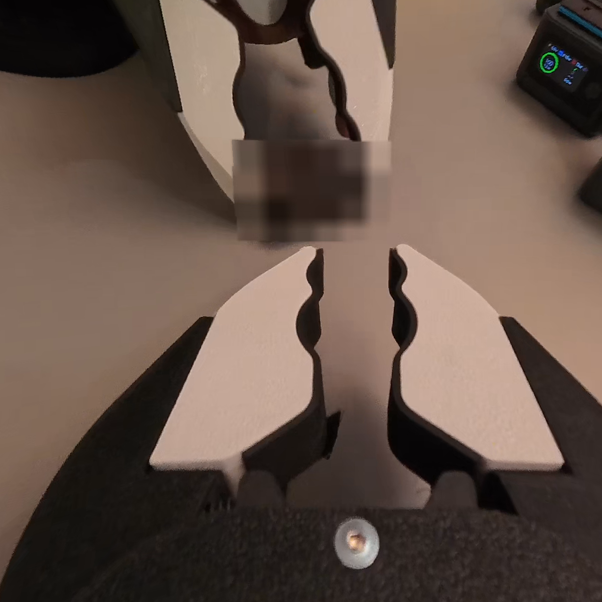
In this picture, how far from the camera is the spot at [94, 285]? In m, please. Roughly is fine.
About 0.20 m

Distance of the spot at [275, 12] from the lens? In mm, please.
About 170 mm

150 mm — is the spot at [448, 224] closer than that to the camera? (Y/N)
N

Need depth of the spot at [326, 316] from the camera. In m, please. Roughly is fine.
About 0.18 m

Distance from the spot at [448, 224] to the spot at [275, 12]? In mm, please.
About 134 mm

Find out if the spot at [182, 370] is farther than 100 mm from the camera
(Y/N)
N

